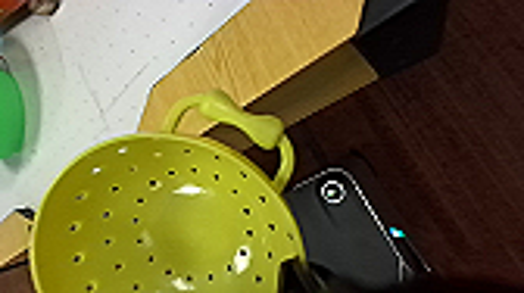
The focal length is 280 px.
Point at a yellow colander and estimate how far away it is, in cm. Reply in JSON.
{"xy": [163, 219], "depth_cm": 17.8}
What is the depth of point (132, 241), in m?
0.17
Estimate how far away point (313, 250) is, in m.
0.71
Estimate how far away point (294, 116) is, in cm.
28.6
